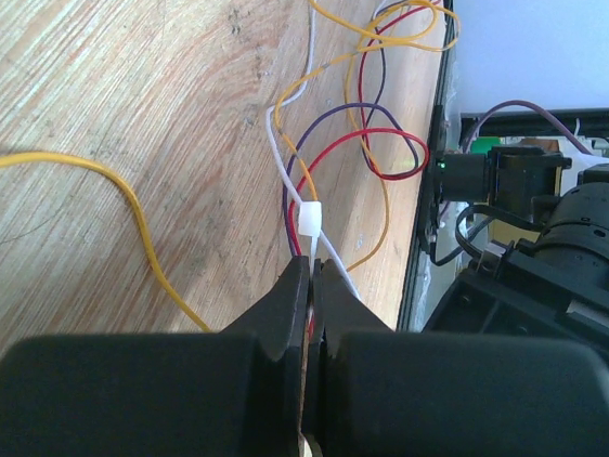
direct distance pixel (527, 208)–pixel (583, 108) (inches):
19
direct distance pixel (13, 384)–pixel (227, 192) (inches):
5
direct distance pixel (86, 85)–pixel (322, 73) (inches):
6
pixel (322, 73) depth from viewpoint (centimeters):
22
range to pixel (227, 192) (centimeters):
15
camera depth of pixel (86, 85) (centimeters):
10
